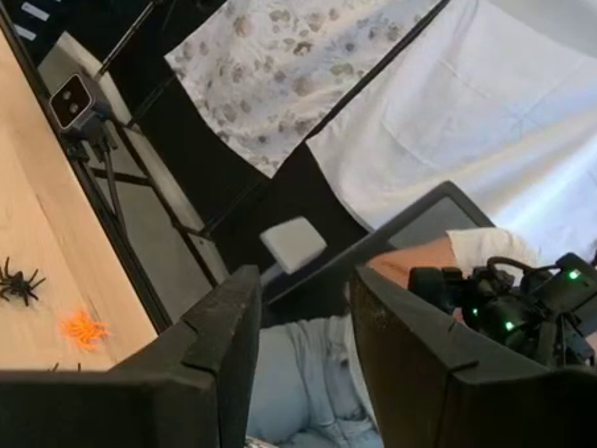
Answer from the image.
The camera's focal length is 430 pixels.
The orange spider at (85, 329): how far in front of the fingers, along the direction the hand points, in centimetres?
About 14.0 cm.
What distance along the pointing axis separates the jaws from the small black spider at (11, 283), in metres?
Close to 0.134 m.
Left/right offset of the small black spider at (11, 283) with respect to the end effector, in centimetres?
Probably 17.1 cm to the left.
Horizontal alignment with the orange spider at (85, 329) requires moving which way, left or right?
Confirmed: left.
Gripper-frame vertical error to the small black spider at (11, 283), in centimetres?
The gripper should go 7.5 cm down.
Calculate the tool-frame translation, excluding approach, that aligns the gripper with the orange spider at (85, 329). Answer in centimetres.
It's 13.3 cm to the left and 11.2 cm down in the gripper's frame.
